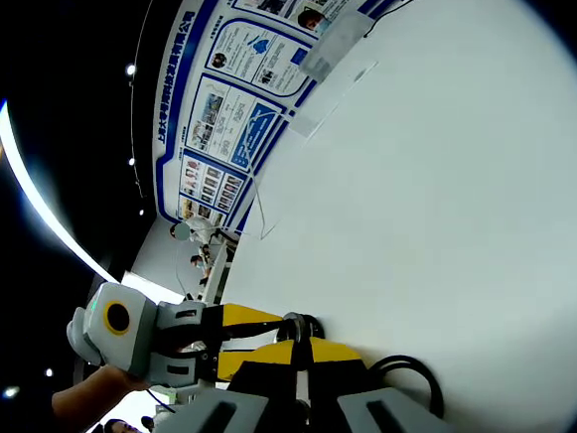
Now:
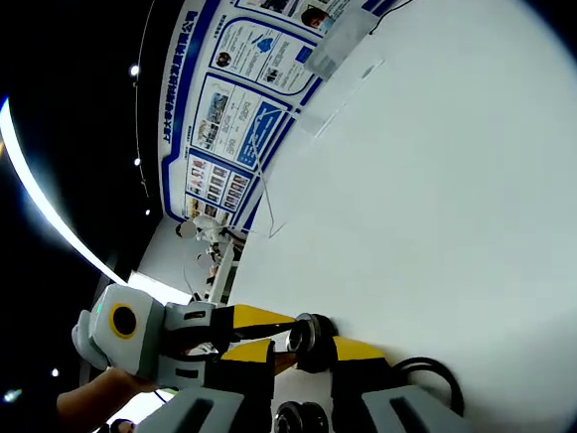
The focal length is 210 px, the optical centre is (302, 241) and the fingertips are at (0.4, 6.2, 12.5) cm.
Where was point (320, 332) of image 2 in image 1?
[305, 331]
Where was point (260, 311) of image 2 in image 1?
[249, 310]
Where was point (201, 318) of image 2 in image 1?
[192, 316]
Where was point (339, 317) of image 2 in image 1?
[325, 316]
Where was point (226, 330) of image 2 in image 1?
[217, 328]
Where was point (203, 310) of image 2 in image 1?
[194, 309]
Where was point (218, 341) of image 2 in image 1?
[209, 339]
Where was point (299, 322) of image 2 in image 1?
[286, 321]
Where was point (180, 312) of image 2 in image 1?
[172, 311]
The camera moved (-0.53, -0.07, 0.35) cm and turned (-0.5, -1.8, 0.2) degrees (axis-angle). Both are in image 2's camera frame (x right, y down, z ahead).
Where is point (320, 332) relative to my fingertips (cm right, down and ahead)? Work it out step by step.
Match in image 1: (305, 331)
Lens distortion: small
With the camera's turn undone = (305, 331) rotated by (0.5, 1.8, -0.2) degrees = (312, 329)
Parallax in x = 312 - 320 = -8 px, too small to triangulate
Depth by eye: about 12.5 cm
Right of the camera: about 1.2 cm
Down from the camera: about 5.9 cm
From the fingertips = (right, down, depth) - fingertips = (1.2, 5.9, 12.5) - (0.4, 6.2, 12.5) = (0.8, -0.3, 0.0) cm
Would closing now pinch that exact spot? yes
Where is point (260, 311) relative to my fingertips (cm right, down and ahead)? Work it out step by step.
Match in image 1: (249, 310)
Lens distortion: small
With the camera's turn undone = (249, 310) rotated by (0.5, 1.8, -0.2) degrees = (256, 308)
Parallax in x = 256 - 260 = -4 px, too small to triangulate
Depth by eye: about 15.1 cm
Right of the camera: about -3.1 cm
Down from the camera: about 5.3 cm
From the fingertips = (right, down, depth) - fingertips = (-3.1, 5.3, 15.1) - (0.4, 6.2, 12.5) = (-3.5, -0.9, 2.6) cm
Would closing now pinch that exact spot? no
